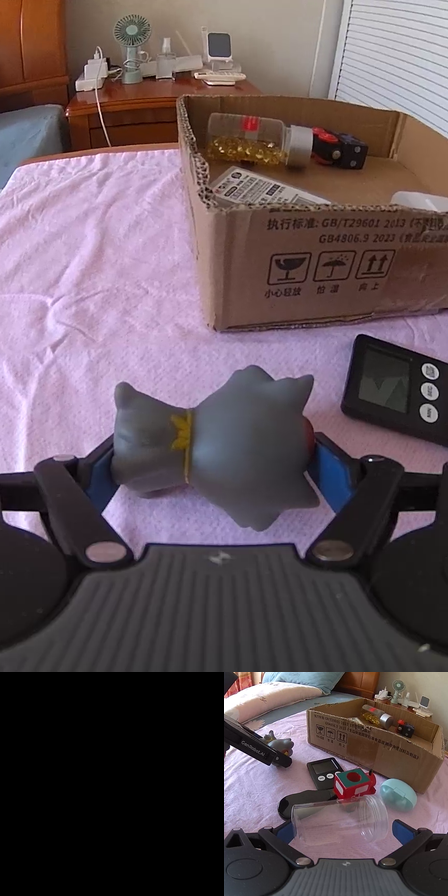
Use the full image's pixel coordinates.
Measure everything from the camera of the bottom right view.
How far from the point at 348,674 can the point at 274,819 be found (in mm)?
1270

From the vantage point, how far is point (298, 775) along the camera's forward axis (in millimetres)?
232

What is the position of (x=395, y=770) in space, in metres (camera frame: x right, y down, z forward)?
(0.093, -0.021, 0.214)

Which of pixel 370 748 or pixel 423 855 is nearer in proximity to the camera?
pixel 423 855

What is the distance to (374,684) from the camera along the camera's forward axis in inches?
35.98

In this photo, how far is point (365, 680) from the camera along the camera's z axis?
0.929m

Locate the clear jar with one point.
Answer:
(339,822)

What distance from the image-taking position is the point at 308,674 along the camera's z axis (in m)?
0.896

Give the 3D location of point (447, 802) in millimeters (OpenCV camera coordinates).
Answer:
(204, 34, 207)

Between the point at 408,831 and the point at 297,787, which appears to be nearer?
the point at 408,831

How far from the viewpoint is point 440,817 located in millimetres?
184

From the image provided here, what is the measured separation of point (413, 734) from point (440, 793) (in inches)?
8.67

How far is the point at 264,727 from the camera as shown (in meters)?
0.365

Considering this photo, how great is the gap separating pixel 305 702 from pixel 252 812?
83.1 cm

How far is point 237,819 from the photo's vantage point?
165 millimetres

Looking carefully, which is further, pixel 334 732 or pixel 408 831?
pixel 334 732

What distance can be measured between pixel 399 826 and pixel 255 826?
16.9cm

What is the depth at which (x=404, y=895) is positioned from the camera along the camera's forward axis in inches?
1.32
